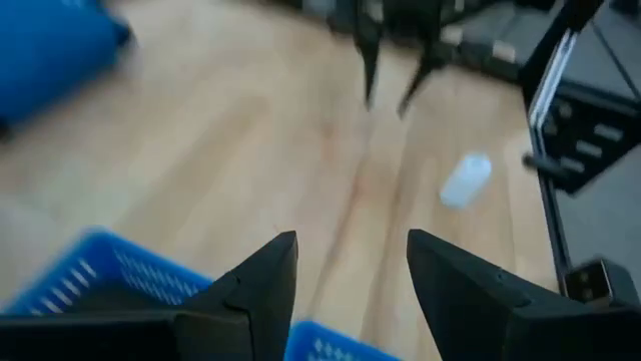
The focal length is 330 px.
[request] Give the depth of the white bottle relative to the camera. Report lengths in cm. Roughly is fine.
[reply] 33
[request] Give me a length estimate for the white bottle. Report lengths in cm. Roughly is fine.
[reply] 7
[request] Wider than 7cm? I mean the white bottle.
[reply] No.
